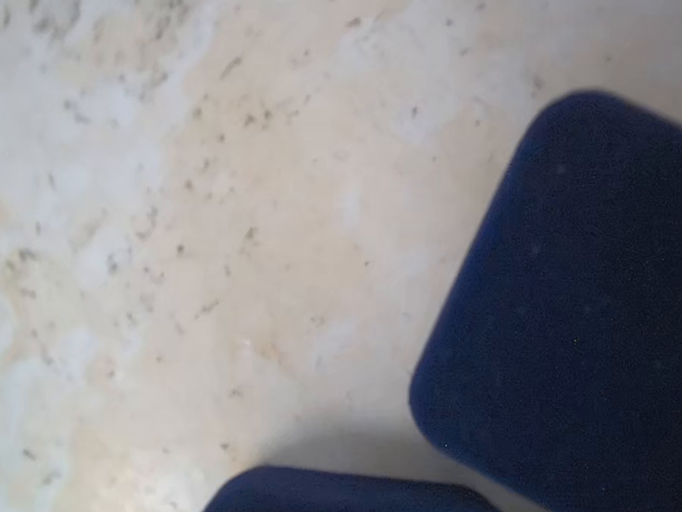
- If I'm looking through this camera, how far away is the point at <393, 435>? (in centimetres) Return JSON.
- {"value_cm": 9.8}
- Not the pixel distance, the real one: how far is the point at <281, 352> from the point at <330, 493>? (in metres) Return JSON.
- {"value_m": 0.033}
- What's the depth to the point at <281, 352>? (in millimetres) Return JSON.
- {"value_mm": 104}
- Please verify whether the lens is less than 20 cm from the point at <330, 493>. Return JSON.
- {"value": true}
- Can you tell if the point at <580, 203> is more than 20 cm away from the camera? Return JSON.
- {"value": false}
